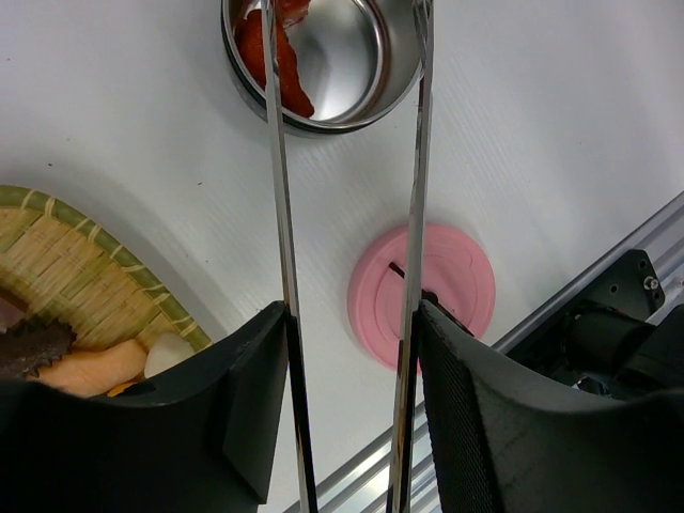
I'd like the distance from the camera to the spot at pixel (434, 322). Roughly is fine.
It's 5 inches away.
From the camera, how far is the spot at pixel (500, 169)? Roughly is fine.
Around 14 inches.
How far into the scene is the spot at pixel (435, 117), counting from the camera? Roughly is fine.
Approximately 13 inches.
